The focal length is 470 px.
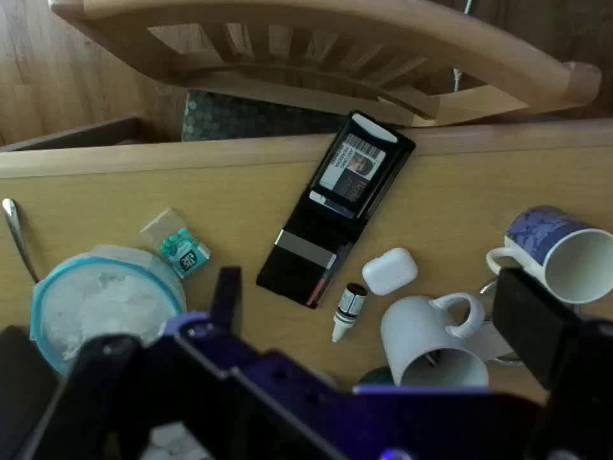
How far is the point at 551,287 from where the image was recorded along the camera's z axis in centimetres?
50.2

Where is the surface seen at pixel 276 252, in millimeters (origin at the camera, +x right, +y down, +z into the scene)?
(-35, 25, 525)

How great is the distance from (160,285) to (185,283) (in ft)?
0.280

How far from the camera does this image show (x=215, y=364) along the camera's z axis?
0.332ft

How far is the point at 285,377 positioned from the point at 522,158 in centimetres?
52.7

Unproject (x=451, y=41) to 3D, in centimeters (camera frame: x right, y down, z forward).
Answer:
(11.5, -15.0, 38.2)

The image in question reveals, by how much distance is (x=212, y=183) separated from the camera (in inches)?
20.34

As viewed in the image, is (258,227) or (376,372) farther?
(376,372)

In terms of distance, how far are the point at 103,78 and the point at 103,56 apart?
5.0 cm

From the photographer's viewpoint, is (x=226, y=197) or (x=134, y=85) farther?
(x=134, y=85)

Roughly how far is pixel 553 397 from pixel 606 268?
1.564 ft

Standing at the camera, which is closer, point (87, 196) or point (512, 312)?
point (512, 312)

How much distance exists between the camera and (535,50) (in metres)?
0.404

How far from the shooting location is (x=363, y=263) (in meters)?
0.570

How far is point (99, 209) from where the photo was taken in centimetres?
51.2

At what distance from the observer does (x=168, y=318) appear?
0.477 m

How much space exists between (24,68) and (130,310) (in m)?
0.889

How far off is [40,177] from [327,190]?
0.313 metres

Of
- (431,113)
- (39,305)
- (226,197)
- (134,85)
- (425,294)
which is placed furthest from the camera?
(134,85)

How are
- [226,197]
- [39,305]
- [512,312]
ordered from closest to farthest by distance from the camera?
[512,312] < [39,305] < [226,197]

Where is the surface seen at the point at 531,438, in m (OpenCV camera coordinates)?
(0.036, 0.034, 0.077)

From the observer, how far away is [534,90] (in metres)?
0.435

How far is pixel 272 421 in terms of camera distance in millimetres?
85
